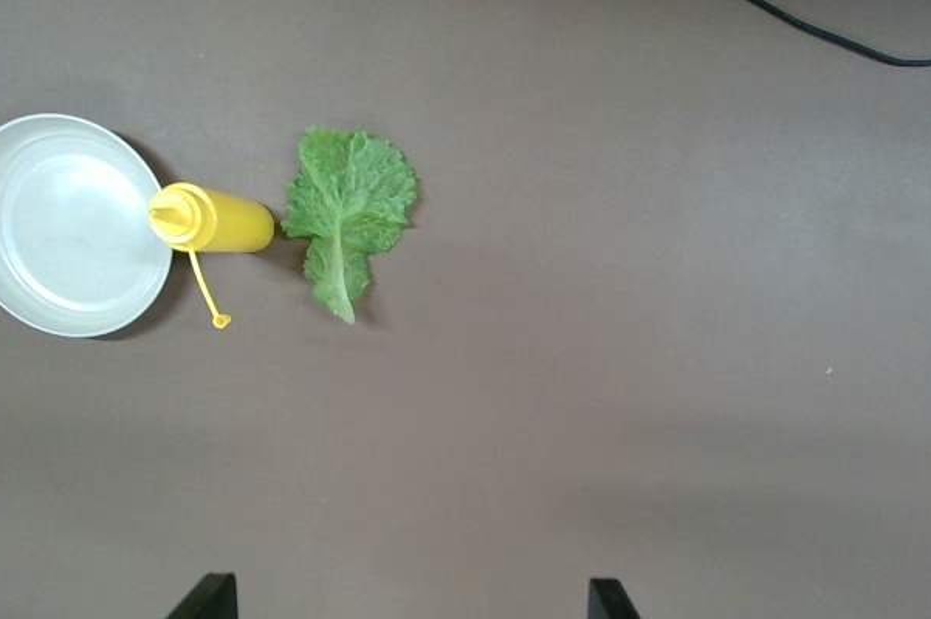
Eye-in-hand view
Prompt: Measuring how far the yellow squeeze bottle at pixel x=200, y=220 is from the green lettuce leaf, with the tape's end hooked on the green lettuce leaf, which way does the tape run across the photo: right or left?
Response: left

Prompt: Supposing the image were spun a quarter turn twice, would the green lettuce leaf lie to the left or right of the yellow squeeze bottle at pixel x=200, y=220?
Response: left

